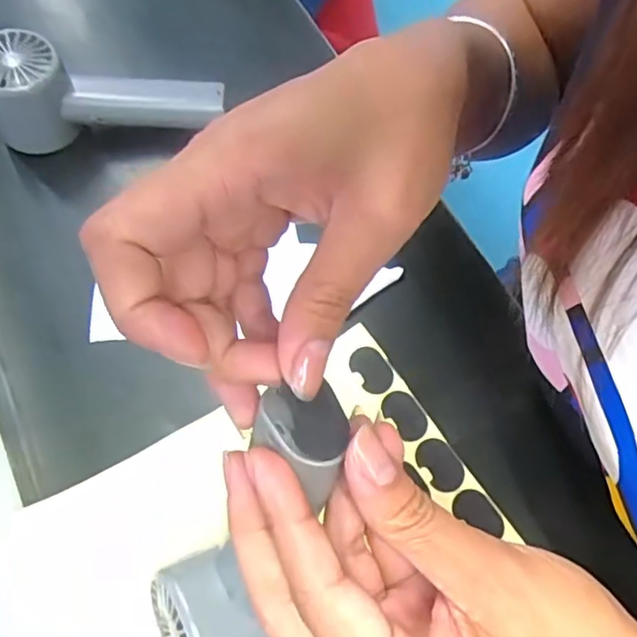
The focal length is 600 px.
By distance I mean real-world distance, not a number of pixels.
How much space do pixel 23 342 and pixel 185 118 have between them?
0.601 feet

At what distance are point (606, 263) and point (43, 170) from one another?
36.9 centimetres

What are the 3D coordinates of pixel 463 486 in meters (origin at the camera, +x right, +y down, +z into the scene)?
(0.077, 0.089, 0.314)

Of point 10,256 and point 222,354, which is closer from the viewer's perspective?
point 222,354

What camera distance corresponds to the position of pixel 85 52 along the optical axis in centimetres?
53.3

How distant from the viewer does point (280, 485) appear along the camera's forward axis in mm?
165

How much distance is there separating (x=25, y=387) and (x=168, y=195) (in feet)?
0.87

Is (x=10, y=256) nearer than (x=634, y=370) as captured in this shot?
No

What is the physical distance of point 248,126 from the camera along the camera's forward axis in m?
0.15

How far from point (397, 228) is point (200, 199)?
0.174 feet

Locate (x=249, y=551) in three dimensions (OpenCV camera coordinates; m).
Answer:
(-0.020, 0.068, 0.174)

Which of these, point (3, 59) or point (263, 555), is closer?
point (263, 555)

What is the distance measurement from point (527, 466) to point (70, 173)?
0.36 m

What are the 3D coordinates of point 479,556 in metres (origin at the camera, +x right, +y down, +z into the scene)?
(0.044, 0.065, 0.161)

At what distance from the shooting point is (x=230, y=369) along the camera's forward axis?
174 mm

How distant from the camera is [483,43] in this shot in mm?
266

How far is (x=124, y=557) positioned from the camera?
300 mm

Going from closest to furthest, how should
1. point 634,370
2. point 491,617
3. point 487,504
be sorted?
point 491,617, point 634,370, point 487,504

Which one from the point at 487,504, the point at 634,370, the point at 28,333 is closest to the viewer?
the point at 634,370

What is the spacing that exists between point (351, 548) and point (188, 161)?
0.13 m

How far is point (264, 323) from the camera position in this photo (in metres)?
0.20

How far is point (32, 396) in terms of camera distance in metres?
0.35

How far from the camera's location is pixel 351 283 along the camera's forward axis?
168 millimetres
